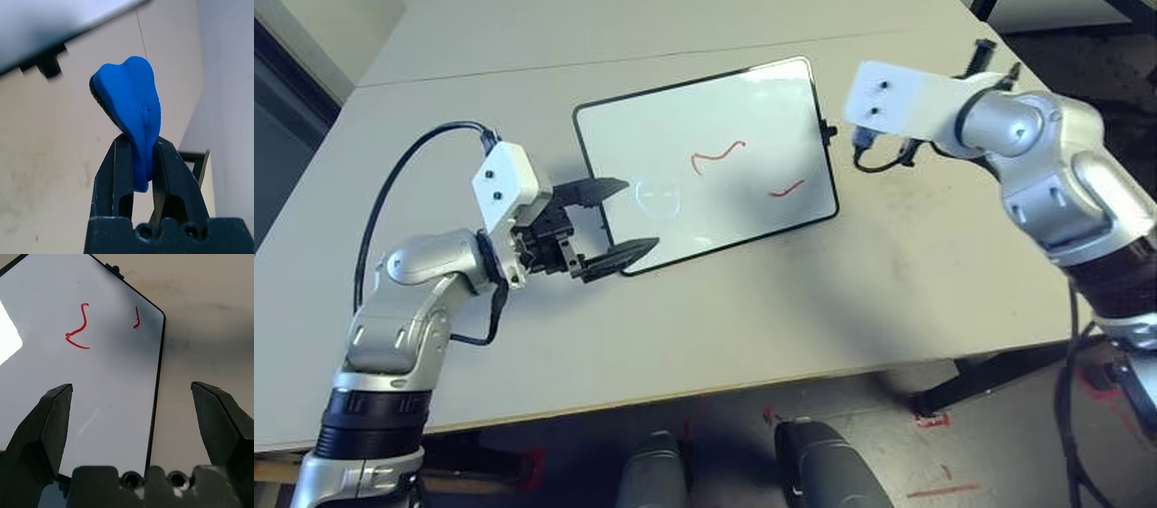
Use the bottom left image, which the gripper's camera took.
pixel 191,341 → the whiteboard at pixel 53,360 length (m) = 0.135
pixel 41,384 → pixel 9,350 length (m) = 0.021
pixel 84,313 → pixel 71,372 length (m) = 0.048
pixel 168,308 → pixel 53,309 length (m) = 0.147
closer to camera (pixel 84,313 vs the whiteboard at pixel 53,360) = whiteboard at pixel 53,360
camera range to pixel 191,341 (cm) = 19.5
